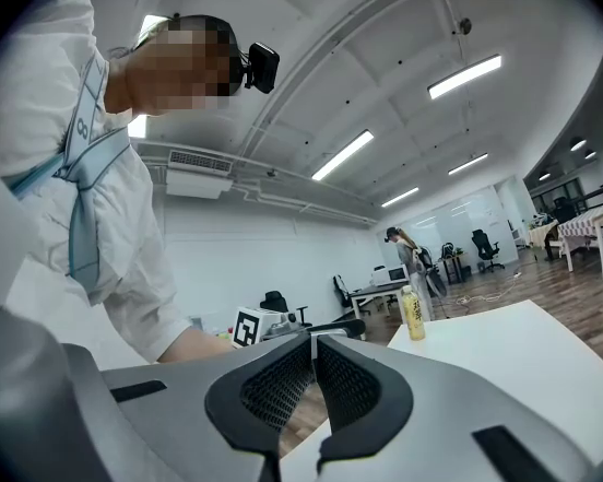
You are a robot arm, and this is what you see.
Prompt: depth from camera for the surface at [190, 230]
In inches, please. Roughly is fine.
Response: 94 inches.

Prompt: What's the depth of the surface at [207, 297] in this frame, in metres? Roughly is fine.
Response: Maybe 2.21 metres.

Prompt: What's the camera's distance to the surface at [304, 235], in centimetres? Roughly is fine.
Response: Close to 379 centimetres.

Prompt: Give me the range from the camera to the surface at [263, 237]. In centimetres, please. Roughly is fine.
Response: It's about 316 centimetres away.

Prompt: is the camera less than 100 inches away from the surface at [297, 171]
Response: No

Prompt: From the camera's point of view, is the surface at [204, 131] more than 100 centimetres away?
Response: Yes

